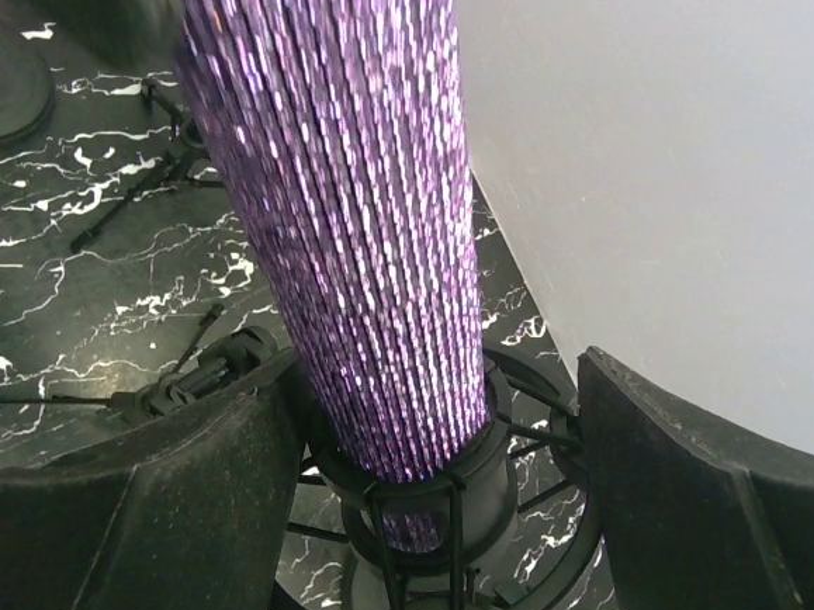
With the purple glitter mic @ (319, 66) as the reference, is the black tripod stand @ (186, 151) to its left or right in the image?
Answer:
left
Against the purple glitter mic @ (319, 66), is the black tripod stand @ (186, 151) farther from or nearer to the camera? Reply farther or closer.
Answer:
farther
